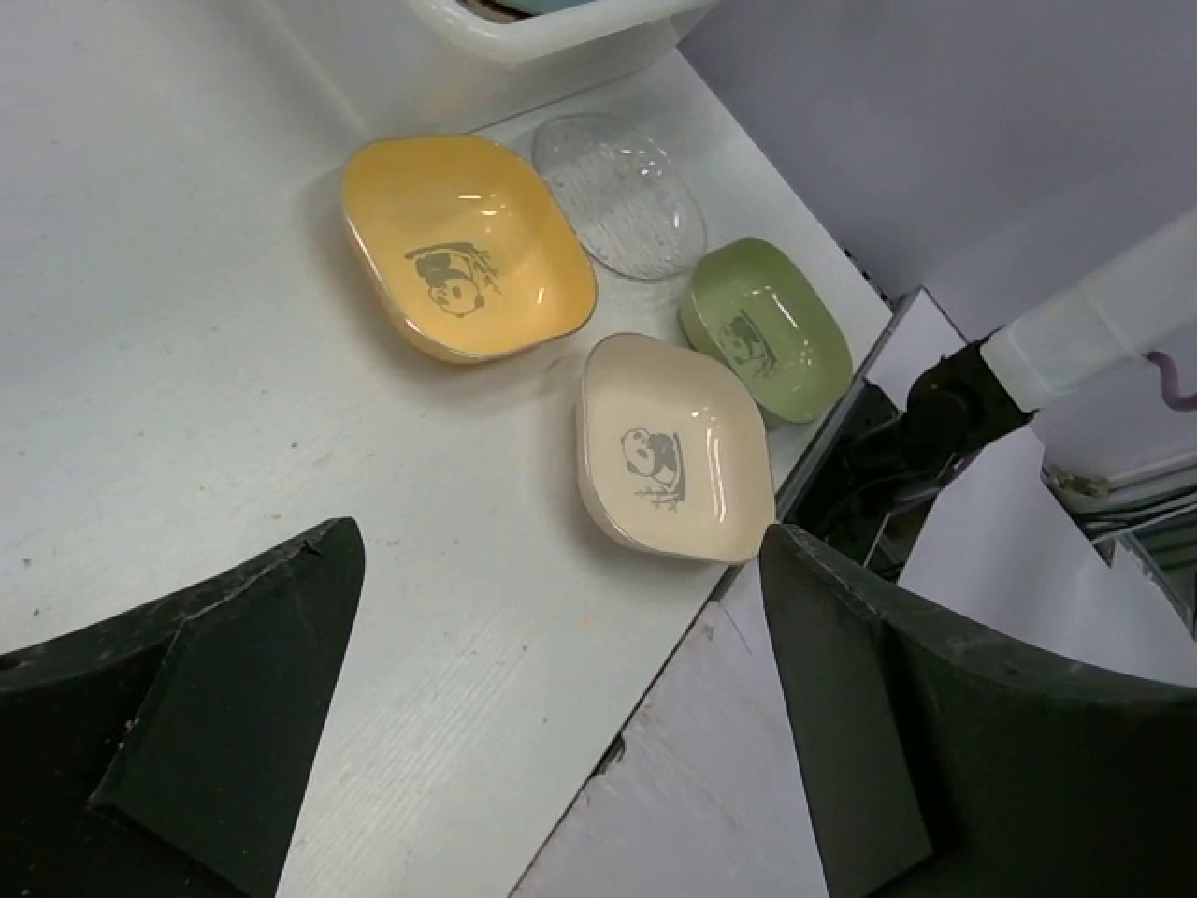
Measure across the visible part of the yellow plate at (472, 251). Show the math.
Actual span ≈ 13.6 cm
Edge pixels: (417, 139), (519, 349)
Span in the image = √((519 - 417)² + (349 - 139)²) = 233 px
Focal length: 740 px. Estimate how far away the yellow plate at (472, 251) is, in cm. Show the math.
Depth = focal length × actual span / span in the image = 740 × 13.6 / 233 = 43.2 cm
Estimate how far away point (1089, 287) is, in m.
0.421
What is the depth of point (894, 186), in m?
0.722
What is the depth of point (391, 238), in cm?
42.8
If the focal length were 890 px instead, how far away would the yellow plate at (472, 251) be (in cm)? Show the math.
Depth = focal length × actual span / span in the image = 890 × 13.6 / 233 = 51.9 cm
